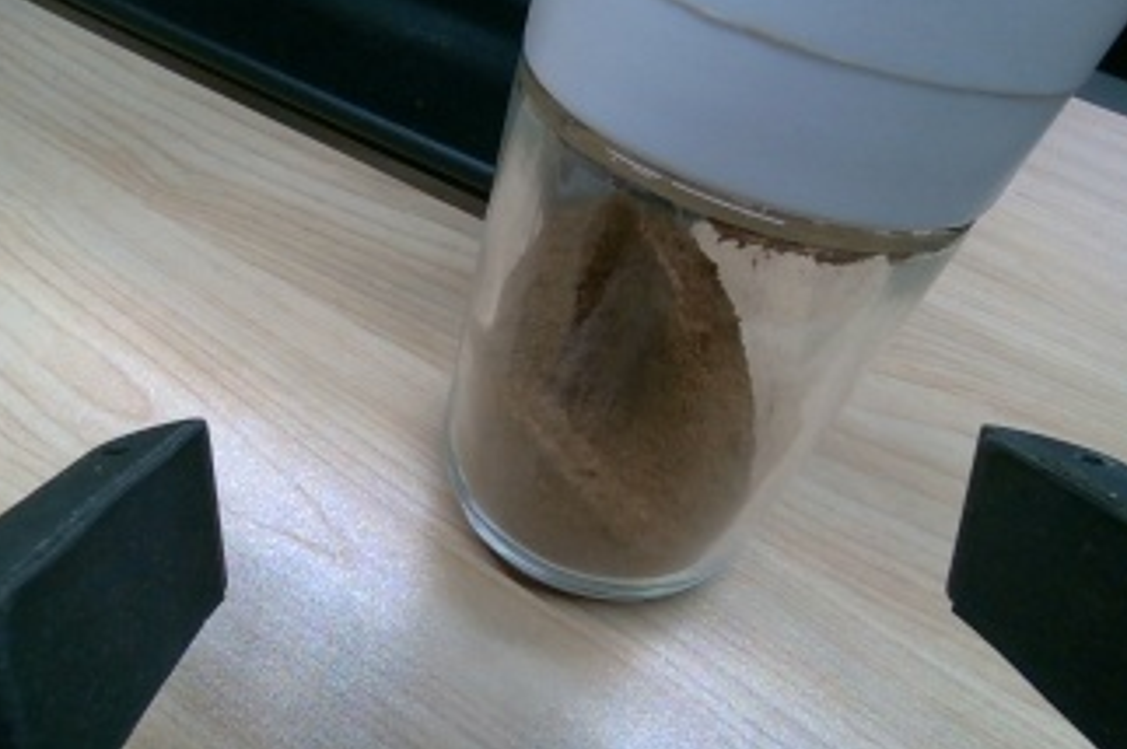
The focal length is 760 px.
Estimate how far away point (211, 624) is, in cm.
11.9
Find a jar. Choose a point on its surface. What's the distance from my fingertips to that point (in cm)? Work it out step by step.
Where the fingertips would meet: at (576, 450), depth ≈ 11.2 cm
Jar: at (757, 162), depth ≈ 7.1 cm
Ahead = object depth − fingertip depth = 7.1 − 11.2 = -4.1 cm
Right of the fingertips ≈ 1.4 cm
Down from the fingertips ≈ -3.0 cm
Straight-line distance = √(ahead² + right² + down²) = √((-4.1)² + 1.4² + (-3.0)²) = 5.3 cm
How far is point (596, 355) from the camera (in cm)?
9.7
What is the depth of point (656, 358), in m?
0.093
